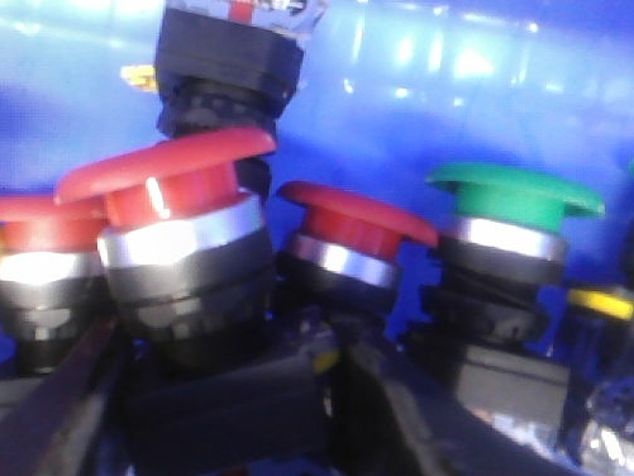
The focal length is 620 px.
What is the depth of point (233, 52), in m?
0.139
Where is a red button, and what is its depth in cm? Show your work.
Pixel: (353, 220)
Opposite edges: (289, 200), (430, 246)
Size in pixels = sqrt((430 - 289)**2 + (246 - 200)**2) = 148 px
Physical size ~ 3.4 cm
Depth = focal length * physical size / size in pixels = 620 * 3.4 / 148 = 14.2 cm
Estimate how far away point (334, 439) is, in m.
0.110
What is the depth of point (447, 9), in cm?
17.3
